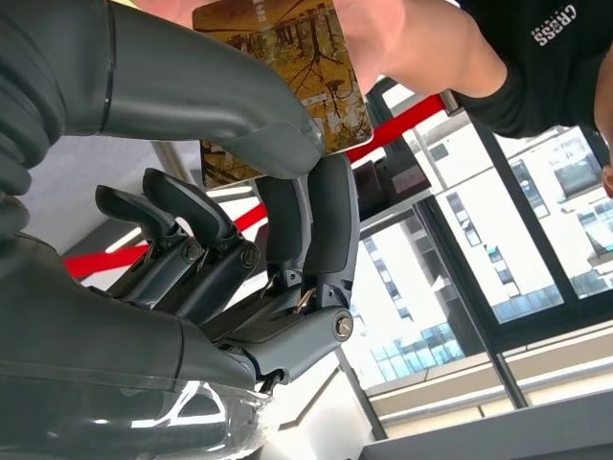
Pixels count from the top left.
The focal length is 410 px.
The z-distance from the camera to the spot at pixel column 545, row 196 is 10.2 feet.
The spot at pixel column 605, row 425 lies at a distance from the spot at pixel column 449, row 408 of about 4.2 feet.
In camera coordinates, the spot at pixel column 605, row 425 has a depth of 8.9 feet.
The camera is separated from the spot at pixel column 612, row 344 by 10.5 feet.
The straight-line distance between the spot at pixel column 612, row 344 and the spot at pixel column 320, row 417 is 7.9 feet.
Along the camera's viewing axis, the spot at pixel column 449, row 408 is 12.2 feet out.
